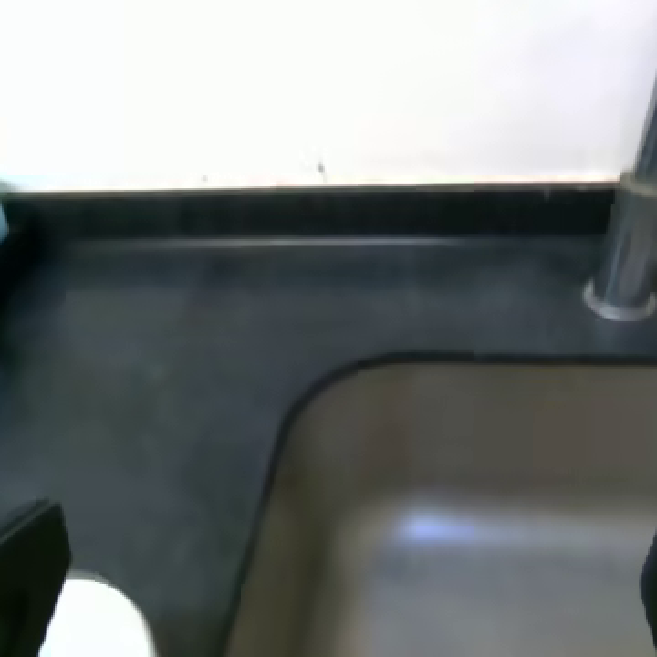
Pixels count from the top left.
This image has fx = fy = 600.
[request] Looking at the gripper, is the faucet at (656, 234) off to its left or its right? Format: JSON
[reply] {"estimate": "right"}
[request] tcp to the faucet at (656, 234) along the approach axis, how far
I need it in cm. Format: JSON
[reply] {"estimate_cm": 27.1}
